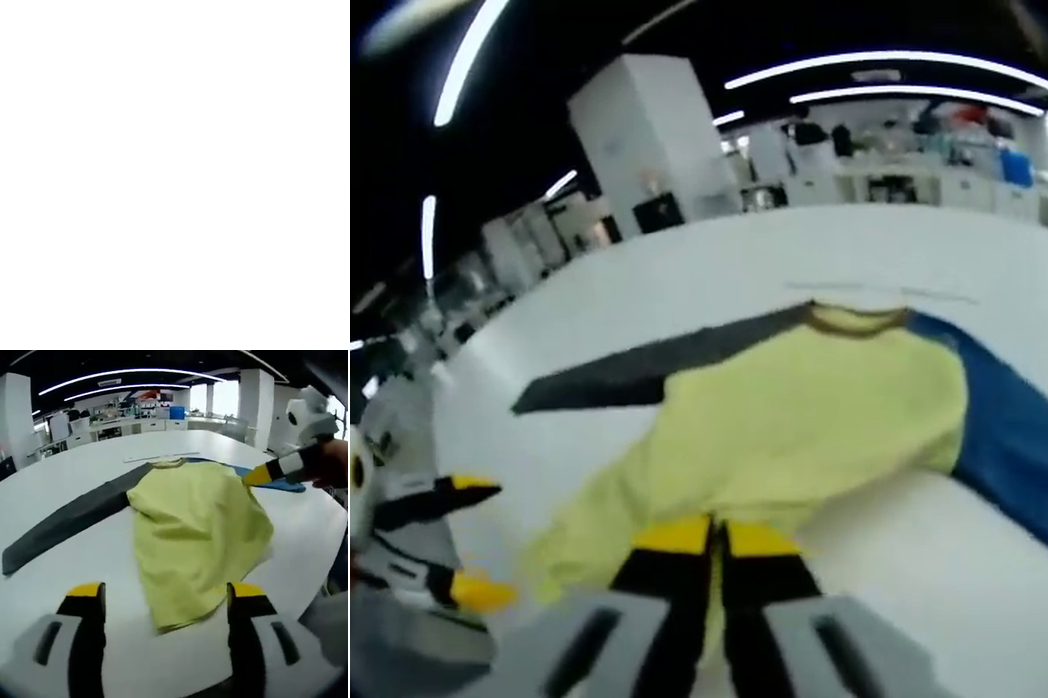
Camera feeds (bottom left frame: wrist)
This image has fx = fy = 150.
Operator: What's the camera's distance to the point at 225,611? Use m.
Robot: 0.146 meters.
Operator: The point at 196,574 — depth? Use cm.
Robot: 18.1 centimeters.
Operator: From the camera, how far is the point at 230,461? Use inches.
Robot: 19.7 inches.
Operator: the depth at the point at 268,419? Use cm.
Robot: 297.4 centimeters.
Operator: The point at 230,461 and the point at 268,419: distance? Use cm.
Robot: 448.7 centimeters.
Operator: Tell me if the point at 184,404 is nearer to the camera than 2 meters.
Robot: No.
